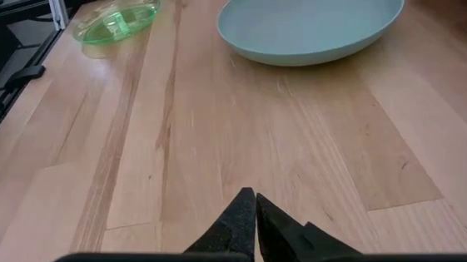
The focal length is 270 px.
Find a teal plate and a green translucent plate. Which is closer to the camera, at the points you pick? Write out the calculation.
Teal plate: at (283, 32), depth ≈ 31.9 cm
Green translucent plate: at (116, 21), depth ≈ 46.7 cm
Compare the depths: 31.9 < 46.7
Closer to the camera: teal plate
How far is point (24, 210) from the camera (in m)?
0.235
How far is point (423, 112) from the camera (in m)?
0.211
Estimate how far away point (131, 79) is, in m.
0.336
